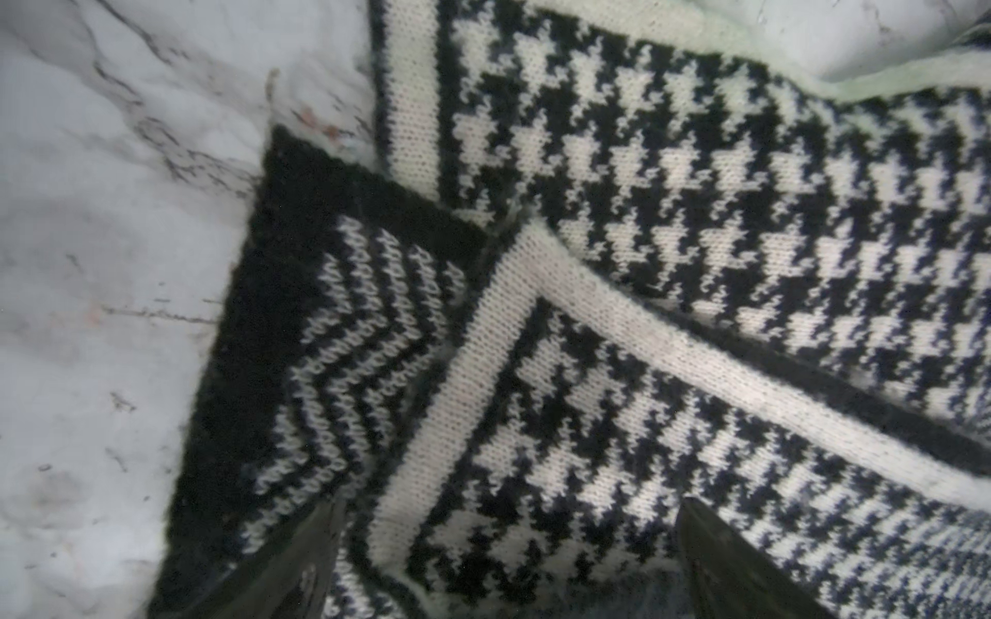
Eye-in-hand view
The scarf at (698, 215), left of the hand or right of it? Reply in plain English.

With respect to the fingers, the scarf at (698, 215) is located on the right.

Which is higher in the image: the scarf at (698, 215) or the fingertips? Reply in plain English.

The scarf at (698, 215) is higher in the image.

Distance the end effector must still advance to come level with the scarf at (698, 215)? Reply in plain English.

The approach-axis offset between the TCP and the scarf at (698, 215) is 5.8 centimetres.

